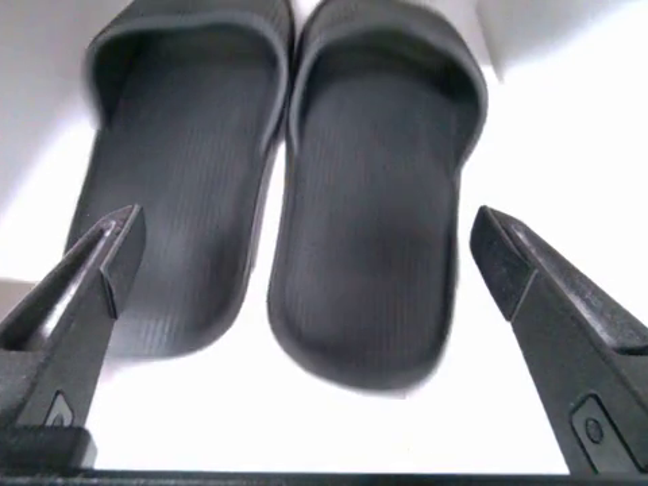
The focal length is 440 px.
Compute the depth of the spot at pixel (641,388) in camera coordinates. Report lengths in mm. Maybe 73 mm.
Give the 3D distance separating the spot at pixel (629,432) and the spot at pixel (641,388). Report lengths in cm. roughly 0.7 cm
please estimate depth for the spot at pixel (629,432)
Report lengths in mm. 74 mm from the camera.
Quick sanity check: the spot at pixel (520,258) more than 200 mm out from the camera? No.
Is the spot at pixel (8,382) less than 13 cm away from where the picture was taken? Yes.
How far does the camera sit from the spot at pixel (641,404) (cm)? Depth: 7.1 cm.
